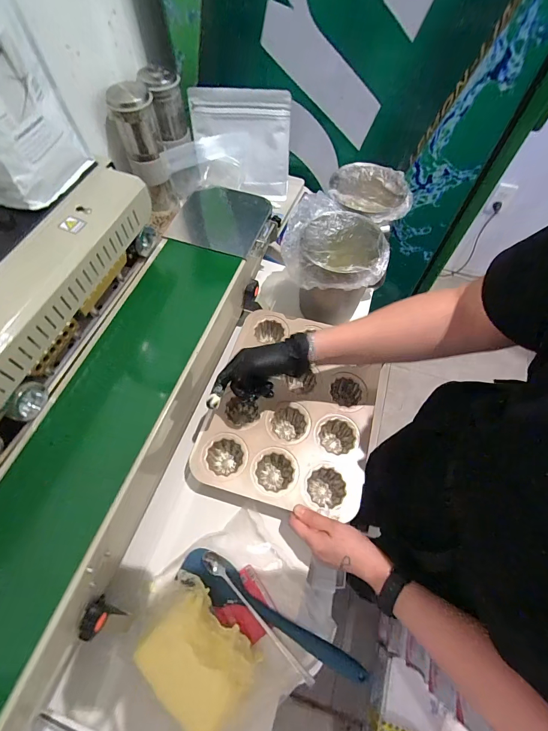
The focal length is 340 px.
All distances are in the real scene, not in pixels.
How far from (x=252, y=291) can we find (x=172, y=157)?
1.001ft

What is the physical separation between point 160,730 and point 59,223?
0.616 m

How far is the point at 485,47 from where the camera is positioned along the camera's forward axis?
1.778 feet

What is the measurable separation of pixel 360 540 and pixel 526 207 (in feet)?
5.034

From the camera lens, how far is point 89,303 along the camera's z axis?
0.473m

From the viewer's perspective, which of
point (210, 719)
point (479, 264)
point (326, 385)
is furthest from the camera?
point (479, 264)

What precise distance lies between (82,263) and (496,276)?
18.92 inches

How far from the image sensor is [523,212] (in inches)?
53.17

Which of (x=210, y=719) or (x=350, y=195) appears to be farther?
(x=350, y=195)

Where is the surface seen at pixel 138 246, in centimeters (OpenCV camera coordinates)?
(-22.0, -19.4, 54.6)

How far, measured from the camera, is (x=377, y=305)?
105.9 cm

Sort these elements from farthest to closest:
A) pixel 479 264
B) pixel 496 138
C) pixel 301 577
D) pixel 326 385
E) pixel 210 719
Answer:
pixel 479 264 > pixel 496 138 > pixel 326 385 > pixel 301 577 > pixel 210 719

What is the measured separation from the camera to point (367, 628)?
102.5 cm

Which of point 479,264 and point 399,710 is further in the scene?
point 479,264

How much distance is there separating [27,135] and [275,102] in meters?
0.428

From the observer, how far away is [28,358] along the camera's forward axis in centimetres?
38.6

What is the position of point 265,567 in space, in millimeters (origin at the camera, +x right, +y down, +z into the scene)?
(-11, 286, 476)

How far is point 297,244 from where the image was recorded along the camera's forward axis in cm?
55.1

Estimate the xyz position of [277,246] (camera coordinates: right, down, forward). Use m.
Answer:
(0.007, -0.257, 0.723)

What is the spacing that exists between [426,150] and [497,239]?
1.035 meters

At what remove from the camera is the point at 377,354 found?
0.434 metres

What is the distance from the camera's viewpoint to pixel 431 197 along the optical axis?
2.425 ft

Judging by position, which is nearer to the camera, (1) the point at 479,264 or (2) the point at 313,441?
(2) the point at 313,441
